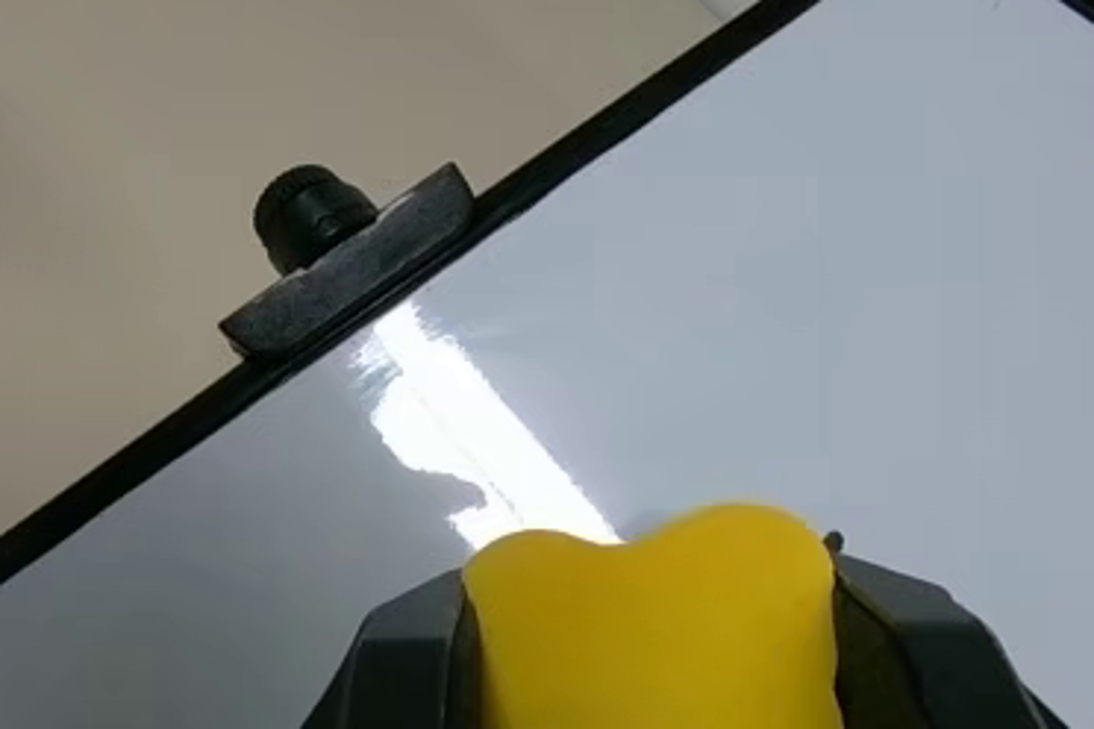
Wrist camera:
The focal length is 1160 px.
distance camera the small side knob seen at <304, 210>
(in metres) Measured from the camera, the small side knob seen at <304, 210> is 0.130 m away.
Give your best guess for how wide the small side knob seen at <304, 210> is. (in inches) From the image, the width of the small side knob seen at <304, 210> is estimated at 0.5 in.
